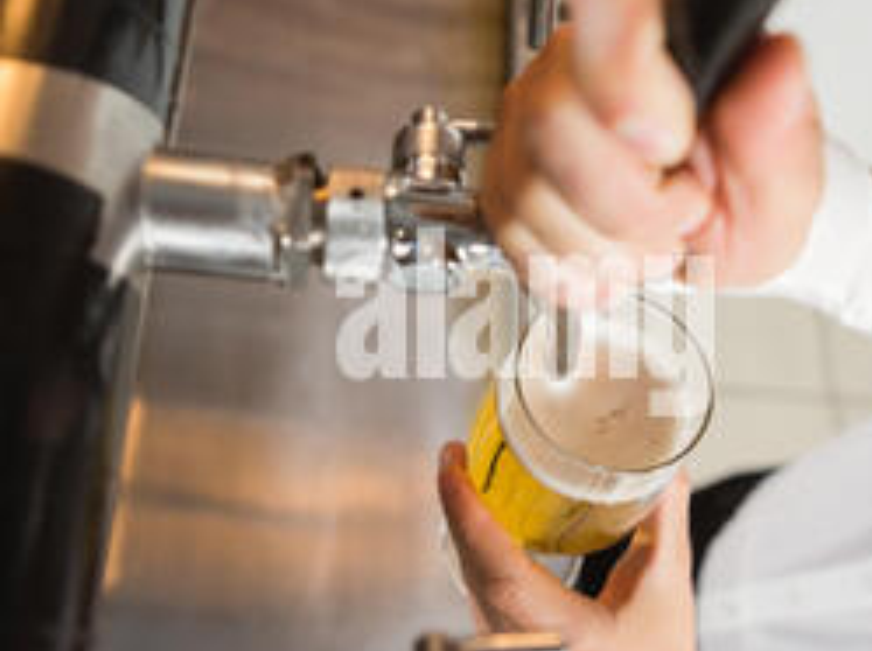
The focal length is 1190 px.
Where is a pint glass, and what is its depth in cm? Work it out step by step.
Location: (590, 425)
Opposite edges: (506, 526), (677, 313)
Span in the image = √((677 - 506)² + (526 - 313)²) = 273 px
True span ≈ 11.3 cm
Depth = focal length × true span / span in the image = 1190 × 11.3 / 273 = 49.3 cm
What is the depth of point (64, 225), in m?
0.32
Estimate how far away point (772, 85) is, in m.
0.31
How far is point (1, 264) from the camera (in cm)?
30.8
